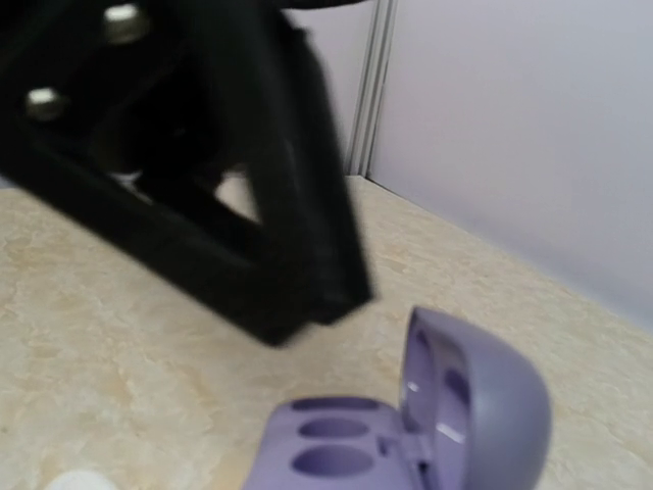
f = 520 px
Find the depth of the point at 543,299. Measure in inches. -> 21.9 in from the camera.
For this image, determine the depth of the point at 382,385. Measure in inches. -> It's about 14.8 in away.
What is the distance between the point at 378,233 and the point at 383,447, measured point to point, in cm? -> Straight line: 59.6 cm.
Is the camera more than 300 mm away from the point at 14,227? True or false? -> True
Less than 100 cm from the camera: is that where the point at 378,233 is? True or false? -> True
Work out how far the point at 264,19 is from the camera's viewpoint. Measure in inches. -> That's 3.3 in.
